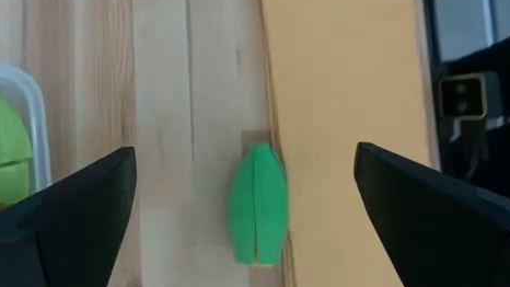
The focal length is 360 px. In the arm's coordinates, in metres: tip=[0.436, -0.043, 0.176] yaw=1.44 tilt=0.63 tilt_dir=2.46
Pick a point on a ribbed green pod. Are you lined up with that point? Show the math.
Ribbed green pod: pixel (257, 214)
Spot straight below the gripper: (145, 161)
Gap right in the picture ≈ 0.074 m
Gap up in the picture ≈ -0.037 m
Picture right, in the arm's axes = (cos(yaw), sin(yaw)) = (cos(1.44), sin(1.44)) = (0.130, 0.991)
Picture up, in the arm's axes = (-sin(yaw), cos(yaw)) = (-0.991, 0.130)
Move = gap right · picture right + gap up · picture up = 0.074 · (0.130, 0.991) + (-0.037) · (-0.991, 0.130) = (0.046, 0.069) m
Goal = tip + move = (0.436, -0.043) + (0.046, 0.069) = (0.482, 0.026) m
Distance to move = √(0.046² + 0.069²) = 0.083 m
Lined up (within 0.02 m)? 0.083 ≥ 0.02, so no
